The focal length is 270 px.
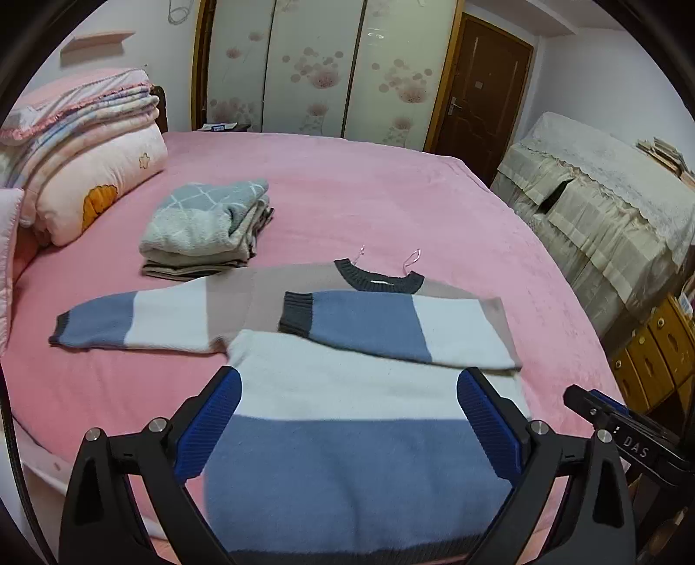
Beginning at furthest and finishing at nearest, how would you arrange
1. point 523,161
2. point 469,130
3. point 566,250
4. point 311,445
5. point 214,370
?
point 469,130, point 523,161, point 566,250, point 214,370, point 311,445

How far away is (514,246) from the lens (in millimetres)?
690

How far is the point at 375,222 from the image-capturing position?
0.655 m

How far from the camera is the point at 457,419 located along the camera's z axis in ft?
1.017

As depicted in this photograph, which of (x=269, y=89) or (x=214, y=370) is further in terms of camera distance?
(x=269, y=89)

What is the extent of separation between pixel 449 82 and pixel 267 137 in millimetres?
1718

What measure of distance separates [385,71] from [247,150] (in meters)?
1.379

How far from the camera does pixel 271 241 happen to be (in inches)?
21.77

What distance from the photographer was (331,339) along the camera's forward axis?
37.2 centimetres

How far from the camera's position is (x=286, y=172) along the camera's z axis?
0.876 metres

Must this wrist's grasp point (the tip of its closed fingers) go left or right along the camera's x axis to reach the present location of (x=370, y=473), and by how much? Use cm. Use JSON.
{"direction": "right", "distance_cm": 2.7}

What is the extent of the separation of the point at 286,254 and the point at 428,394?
369 millimetres

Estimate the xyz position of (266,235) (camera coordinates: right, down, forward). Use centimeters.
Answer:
(-17.9, -13.4, 56.8)

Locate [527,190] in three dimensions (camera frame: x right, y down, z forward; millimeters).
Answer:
(1154, -671, 1327)

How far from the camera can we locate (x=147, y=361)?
0.303 m

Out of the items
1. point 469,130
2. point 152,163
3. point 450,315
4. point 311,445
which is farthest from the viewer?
point 469,130

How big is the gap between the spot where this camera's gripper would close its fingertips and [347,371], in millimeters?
229

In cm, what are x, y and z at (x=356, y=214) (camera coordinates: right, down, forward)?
(2.6, -21.3, 67.6)

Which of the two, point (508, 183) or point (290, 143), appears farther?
point (508, 183)

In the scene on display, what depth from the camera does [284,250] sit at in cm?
53.3

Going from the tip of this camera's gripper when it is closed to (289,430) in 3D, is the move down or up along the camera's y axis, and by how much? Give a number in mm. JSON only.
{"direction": "down", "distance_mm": 122}

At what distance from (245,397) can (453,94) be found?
3.051m

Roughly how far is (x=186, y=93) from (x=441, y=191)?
7.292ft

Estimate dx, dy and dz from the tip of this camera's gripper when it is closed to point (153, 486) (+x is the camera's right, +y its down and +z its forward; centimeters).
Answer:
(-4.7, 1.2, -9.0)

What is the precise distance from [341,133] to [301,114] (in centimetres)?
37.3

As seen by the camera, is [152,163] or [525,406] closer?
[525,406]

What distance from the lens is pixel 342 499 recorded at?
230 mm
